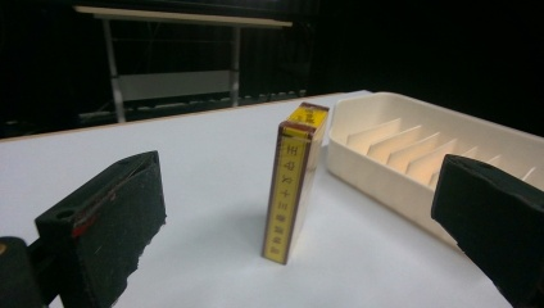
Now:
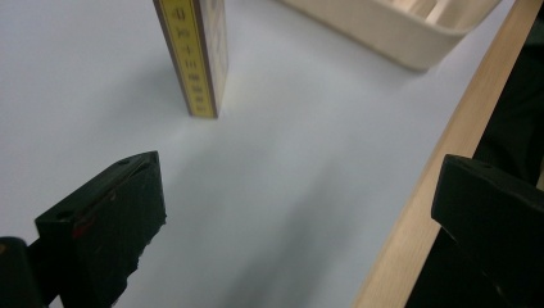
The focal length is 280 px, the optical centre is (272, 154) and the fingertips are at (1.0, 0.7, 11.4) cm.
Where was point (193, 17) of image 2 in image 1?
[299, 170]
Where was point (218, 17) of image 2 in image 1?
[310, 181]
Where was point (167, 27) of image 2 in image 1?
[277, 173]
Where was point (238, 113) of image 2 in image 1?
[305, 264]
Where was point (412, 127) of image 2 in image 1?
out of view
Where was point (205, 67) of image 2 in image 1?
[293, 212]
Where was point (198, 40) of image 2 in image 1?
[296, 188]
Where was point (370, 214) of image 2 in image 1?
out of view
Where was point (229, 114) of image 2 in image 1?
[296, 263]
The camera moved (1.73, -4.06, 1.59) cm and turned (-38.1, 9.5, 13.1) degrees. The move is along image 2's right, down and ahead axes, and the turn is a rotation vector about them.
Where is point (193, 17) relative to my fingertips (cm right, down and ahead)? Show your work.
In image 1: (299, 170)
Lens distortion: small
With the camera's turn undone = (299, 170) rotated by (38.1, -9.5, -13.1) degrees = (230, -42)
Shift in y = -42 - 17 = -59 px
Pixels from centre = -42 - 154 = -196 px
Depth = (focal length * move down - pixels from centre * move ahead) / shift = (280 * (-4.06) - (-196) * 1.59) / (-59) = (-1136.8 - (-311.64)) / (-59) = -825.16 / (-59) = 14.0 cm
Right of the camera = (x - centre x) * depth / focal length = (193 - 272) * 14.0 / 280 = -4.0 cm
Down from the camera = (y - centre y) * depth / focal length = (17 - 154) * 14.0 / 280 = -6.8 cm
From the fingertips = (right, down, depth) - fingertips = (-4.0, -6.8, 14.0) - (1.0, 0.7, 11.4) = (-5.0, -7.5, 2.6) cm
Is that point where the fingertips would close? no
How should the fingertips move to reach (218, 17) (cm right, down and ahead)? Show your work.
In image 1: (310, 181)
Lens distortion: small
With the camera's turn undone = (310, 181) rotated by (38.1, -9.5, -13.1) degrees = (246, -29)
Shift in y = -29 - 17 = -46 px
Pixels from centre = -29 - 154 = -183 px
Depth = (focal length * move down - pixels from centre * move ahead) / shift = (280 * (-4.06) - (-183) * 1.59) / (-46) = (-1136.8 - (-290.97)) / (-46) = -845.83 / (-46) = 18.4 cm
Right of the camera = (x - centre x) * depth / focal length = (218 - 272) * 18.4 / 280 = -3.5 cm
Down from the camera = (y - centre y) * depth / focal length = (17 - 154) * 18.4 / 280 = -9.0 cm
From the fingertips = (right, down, depth) - fingertips = (-3.5, -9.0, 18.4) - (1.0, 0.7, 11.4) = (-4.5, -9.7, 7.0) cm
Is that point where the fingertips would close? no
